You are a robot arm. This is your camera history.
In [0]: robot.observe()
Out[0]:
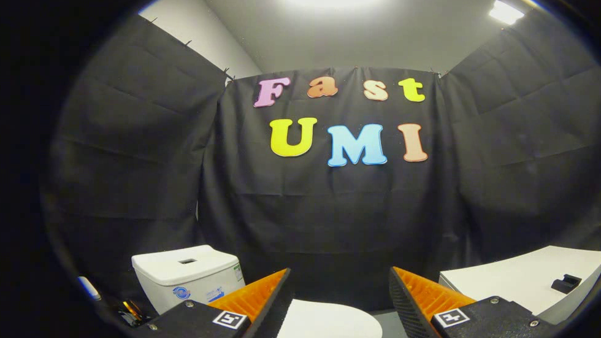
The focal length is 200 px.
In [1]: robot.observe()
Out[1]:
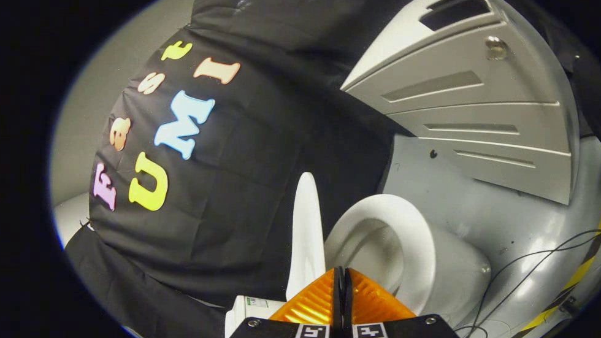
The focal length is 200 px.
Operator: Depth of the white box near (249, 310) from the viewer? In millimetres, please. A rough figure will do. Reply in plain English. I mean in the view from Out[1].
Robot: 433mm from the camera.
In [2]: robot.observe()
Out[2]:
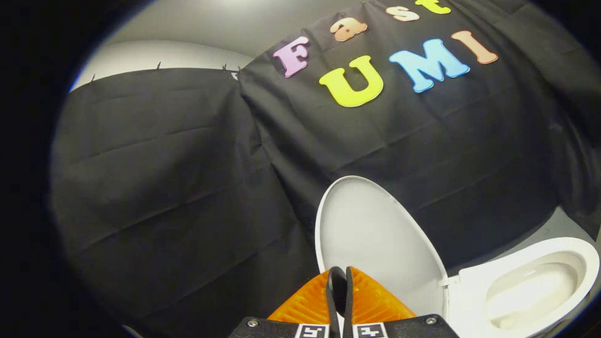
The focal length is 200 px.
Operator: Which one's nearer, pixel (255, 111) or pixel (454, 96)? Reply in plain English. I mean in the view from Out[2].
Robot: That would be pixel (454, 96).
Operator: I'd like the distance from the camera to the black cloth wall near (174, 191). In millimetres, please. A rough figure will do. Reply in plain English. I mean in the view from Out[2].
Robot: Looks like 732mm.
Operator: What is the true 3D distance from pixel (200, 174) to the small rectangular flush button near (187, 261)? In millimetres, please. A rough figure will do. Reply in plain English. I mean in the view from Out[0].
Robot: 827mm
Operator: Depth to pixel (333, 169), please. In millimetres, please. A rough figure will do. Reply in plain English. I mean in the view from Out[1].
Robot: Roughly 1154mm from the viewpoint.
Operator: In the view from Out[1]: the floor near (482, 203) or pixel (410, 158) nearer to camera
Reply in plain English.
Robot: The floor near (482, 203), it seems.
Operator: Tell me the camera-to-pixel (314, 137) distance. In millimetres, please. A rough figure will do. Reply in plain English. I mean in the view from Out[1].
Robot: It's 1131mm away.
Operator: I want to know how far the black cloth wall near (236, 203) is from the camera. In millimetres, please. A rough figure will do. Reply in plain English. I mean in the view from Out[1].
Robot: Looks like 1018mm.
